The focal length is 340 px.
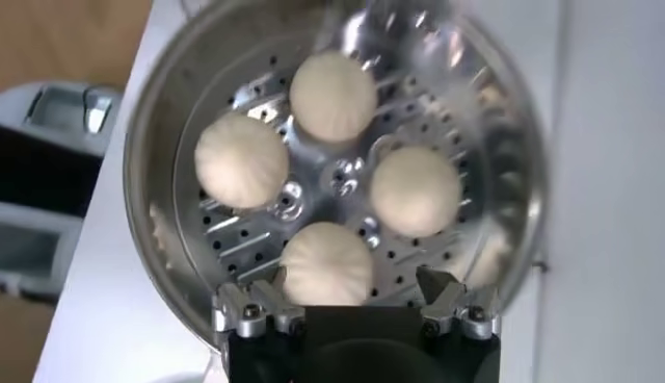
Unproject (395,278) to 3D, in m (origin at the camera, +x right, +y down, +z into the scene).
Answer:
(0.052, 0.075, 0.299)

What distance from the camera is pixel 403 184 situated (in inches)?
10.79

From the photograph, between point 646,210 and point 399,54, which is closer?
point 399,54

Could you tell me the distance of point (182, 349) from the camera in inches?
15.93

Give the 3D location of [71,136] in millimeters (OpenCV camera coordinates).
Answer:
(-724, -153, 919)

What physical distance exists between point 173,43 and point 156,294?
30.6 centimetres

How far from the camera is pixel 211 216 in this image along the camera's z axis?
0.292 m

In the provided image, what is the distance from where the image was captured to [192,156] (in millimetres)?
292

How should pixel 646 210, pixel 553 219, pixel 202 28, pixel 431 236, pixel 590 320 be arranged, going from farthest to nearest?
pixel 553 219
pixel 590 320
pixel 646 210
pixel 431 236
pixel 202 28

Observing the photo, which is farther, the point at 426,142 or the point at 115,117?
the point at 115,117

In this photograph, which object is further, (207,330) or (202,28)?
(202,28)

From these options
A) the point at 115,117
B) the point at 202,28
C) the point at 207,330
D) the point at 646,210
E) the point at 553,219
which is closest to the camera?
the point at 207,330

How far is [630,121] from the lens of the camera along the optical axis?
0.386 meters

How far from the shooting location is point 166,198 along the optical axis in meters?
0.268

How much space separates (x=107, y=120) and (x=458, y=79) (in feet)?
3.284

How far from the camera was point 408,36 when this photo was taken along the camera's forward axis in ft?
0.966

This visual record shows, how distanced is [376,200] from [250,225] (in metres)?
0.111

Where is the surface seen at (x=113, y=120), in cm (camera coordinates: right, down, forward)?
(-61.9, -20.2, 93.9)

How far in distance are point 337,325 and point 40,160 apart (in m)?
0.917

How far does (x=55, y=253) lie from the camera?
870mm

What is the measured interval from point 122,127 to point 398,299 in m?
0.410

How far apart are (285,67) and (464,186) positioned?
19.6cm

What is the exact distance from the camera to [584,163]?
0.438 meters
